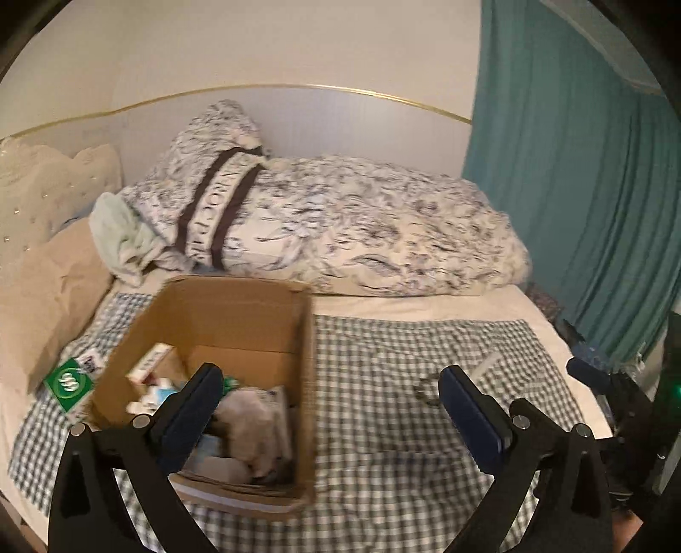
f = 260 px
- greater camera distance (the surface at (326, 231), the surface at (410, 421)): the surface at (326, 231)
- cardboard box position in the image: (221, 323)
